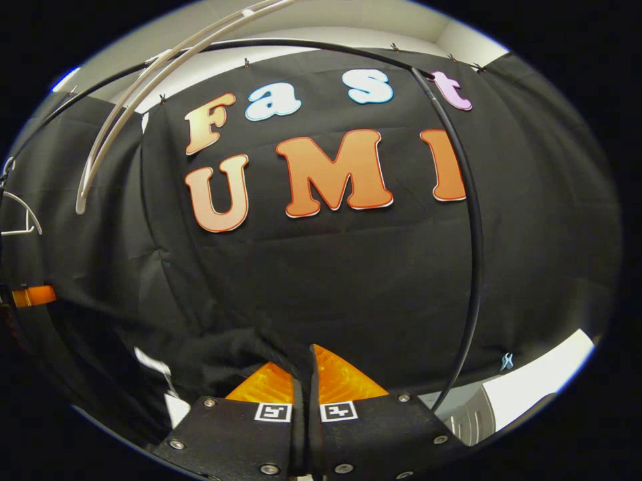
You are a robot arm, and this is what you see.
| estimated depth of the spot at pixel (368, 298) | 31 inches |
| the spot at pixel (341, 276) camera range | 31 inches |
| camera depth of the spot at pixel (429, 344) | 31 inches |
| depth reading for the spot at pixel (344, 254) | 30 inches |
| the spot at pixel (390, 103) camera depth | 26 inches |
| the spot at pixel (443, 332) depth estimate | 30 inches |
